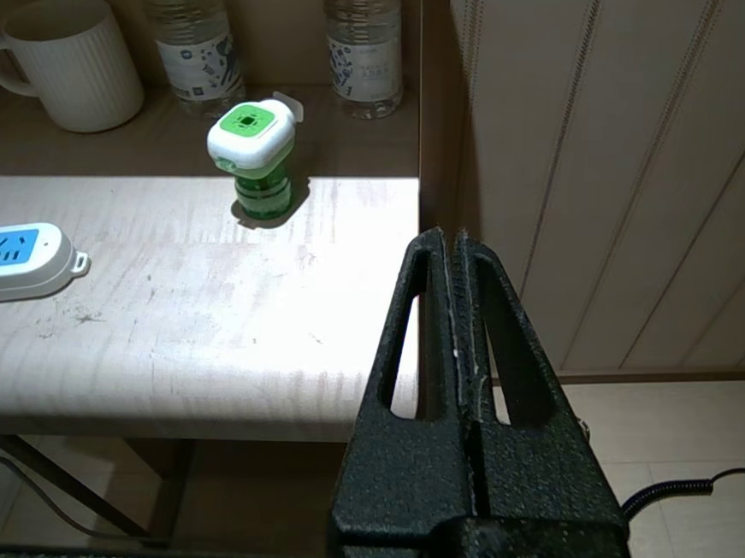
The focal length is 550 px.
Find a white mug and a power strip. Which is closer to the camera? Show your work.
White mug: at (72, 59), depth ~ 46.4 cm
Power strip: at (14, 262), depth ~ 39.3 cm
Compare the depths: 39.3 < 46.4
Closer to the camera: power strip
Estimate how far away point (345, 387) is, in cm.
35.1
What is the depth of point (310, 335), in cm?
36.2
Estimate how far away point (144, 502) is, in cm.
100.7
